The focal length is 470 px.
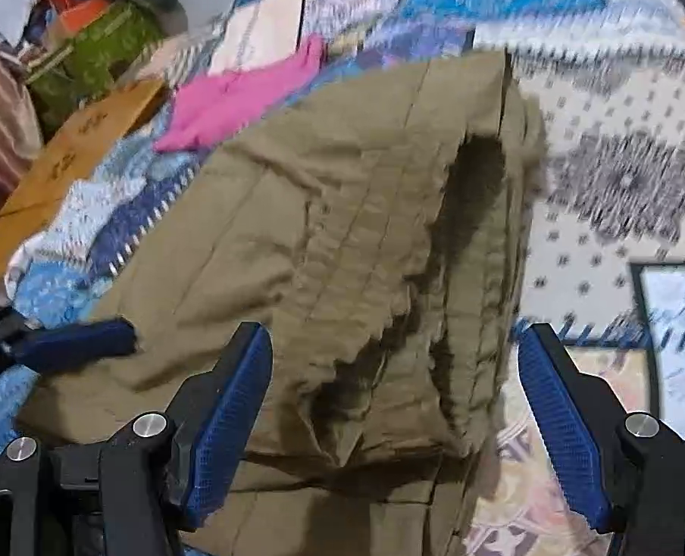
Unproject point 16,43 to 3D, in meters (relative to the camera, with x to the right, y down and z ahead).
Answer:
(-1.376, -0.881, 1.393)

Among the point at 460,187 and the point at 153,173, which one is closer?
the point at 460,187

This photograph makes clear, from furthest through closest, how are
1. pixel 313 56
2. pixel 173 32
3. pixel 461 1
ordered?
1. pixel 173 32
2. pixel 313 56
3. pixel 461 1

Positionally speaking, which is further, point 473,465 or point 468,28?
point 468,28

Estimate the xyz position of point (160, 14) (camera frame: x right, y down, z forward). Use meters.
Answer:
(-0.766, -1.023, 1.567)

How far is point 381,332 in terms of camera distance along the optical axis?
0.154 meters

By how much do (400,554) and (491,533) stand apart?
40 millimetres

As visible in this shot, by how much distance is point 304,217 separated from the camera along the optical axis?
0.217 metres

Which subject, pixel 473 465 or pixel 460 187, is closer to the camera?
pixel 473 465

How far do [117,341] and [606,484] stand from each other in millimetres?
194

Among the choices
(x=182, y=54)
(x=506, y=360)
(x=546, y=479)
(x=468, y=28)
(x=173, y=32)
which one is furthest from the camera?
(x=173, y=32)

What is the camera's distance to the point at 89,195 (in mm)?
525

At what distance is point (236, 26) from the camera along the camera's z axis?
0.720 meters

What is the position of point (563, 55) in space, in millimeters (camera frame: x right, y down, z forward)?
(183, -184, 328)

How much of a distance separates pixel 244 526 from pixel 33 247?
24.58 inches

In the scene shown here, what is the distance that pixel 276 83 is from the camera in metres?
0.553

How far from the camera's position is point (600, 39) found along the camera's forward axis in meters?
0.329

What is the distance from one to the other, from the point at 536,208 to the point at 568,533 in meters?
0.180

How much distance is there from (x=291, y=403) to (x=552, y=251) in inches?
6.33

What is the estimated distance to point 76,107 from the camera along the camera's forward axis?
1.525 meters

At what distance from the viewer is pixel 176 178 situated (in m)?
0.511

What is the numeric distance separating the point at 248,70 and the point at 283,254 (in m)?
0.528

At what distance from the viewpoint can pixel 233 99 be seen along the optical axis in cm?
59.3
